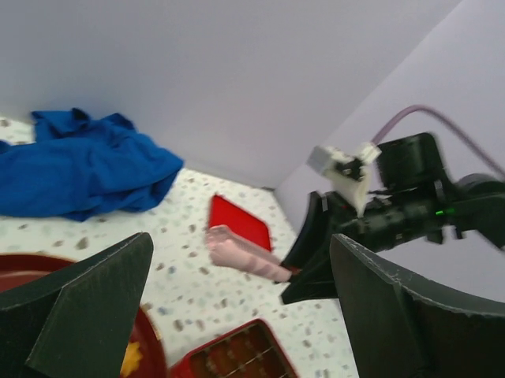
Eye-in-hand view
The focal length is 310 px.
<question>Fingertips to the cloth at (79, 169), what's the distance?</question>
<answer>16.1 in.</answer>
